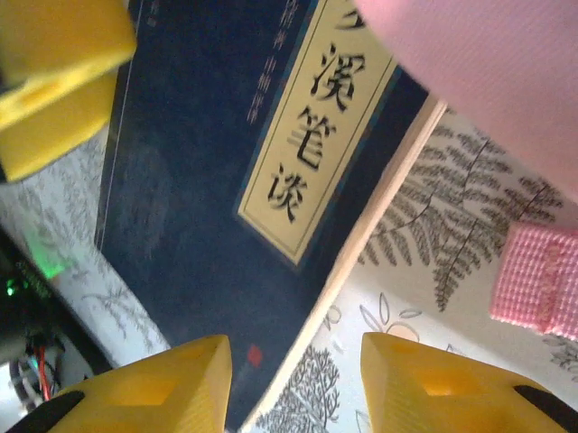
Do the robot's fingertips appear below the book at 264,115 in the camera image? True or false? True.
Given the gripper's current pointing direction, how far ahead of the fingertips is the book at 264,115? ~47 millimeters.
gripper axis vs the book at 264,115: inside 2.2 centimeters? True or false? False.
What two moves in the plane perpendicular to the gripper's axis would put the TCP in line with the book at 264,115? Left by 10 millimeters / up by 53 millimeters.
